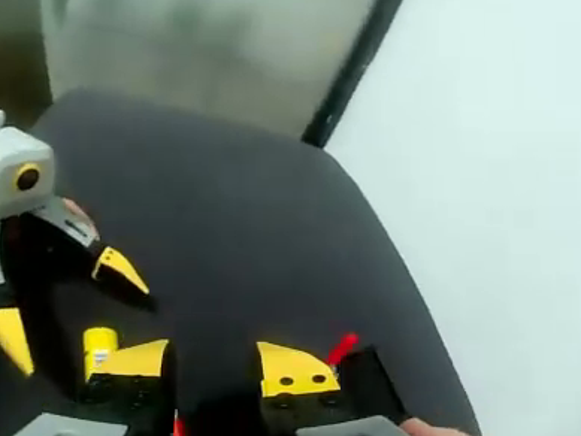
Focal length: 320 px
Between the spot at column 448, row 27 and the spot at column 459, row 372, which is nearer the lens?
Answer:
spot at column 459, row 372
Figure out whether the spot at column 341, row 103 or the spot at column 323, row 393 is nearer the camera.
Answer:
spot at column 323, row 393
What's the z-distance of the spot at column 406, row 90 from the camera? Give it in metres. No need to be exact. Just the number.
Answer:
0.64
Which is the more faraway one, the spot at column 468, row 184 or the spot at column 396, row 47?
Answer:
spot at column 396, row 47
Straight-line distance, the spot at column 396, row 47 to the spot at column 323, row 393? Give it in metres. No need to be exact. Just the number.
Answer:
0.79
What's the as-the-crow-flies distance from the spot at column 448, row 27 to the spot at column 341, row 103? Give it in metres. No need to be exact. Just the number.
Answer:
0.37
